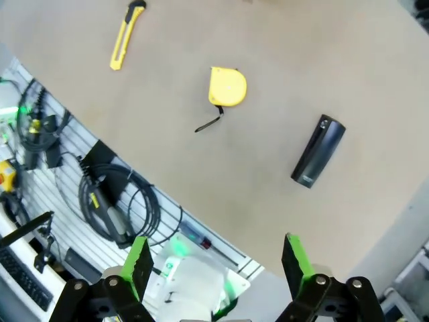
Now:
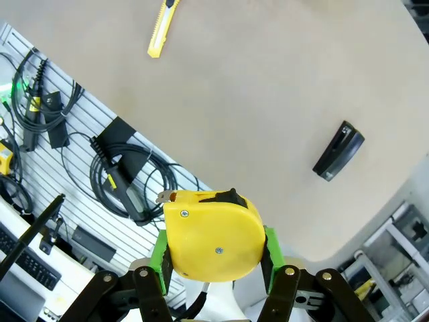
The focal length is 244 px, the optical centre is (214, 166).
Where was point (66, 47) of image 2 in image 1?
[49, 68]
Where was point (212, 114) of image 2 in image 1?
[170, 119]
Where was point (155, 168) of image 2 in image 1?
[137, 189]
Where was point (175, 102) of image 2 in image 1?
[135, 110]
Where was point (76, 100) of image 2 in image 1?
[67, 122]
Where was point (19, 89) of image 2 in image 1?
[23, 113]
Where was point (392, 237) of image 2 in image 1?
[426, 270]
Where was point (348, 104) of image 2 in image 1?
[325, 95]
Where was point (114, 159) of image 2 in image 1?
[99, 179]
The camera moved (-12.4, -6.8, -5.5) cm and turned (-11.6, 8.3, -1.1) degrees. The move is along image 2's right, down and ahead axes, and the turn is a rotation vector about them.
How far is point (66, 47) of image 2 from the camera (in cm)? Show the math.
Match in image 1: (49, 68)
Lens distortion: too large to triangulate
Estimated depth ~ 35.9 cm
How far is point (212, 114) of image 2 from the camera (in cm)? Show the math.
Match in image 1: (170, 119)
Lens distortion: small
Without the rotation = (170, 119) rotated by (11.6, -8.3, 1.1) degrees = (129, 60)
Shift in x = 129 - 212 = -83 px
Pixels from centre = 129 - 214 = -85 px
Depth = (focal length * move right - pixels from centre * move ahead) / shift = (244 * (-12.4) - (-85) * (-5.5)) / (-83) = (-3025.6 - 467.5) / (-83) = -3493.1 / (-83) = 42.1 cm
